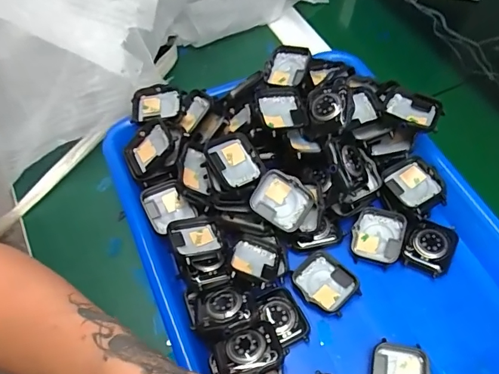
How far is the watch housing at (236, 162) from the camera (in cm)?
32.6
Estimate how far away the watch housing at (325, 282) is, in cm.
31.6
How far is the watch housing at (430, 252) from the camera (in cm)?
32.4
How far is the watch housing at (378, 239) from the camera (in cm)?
33.1
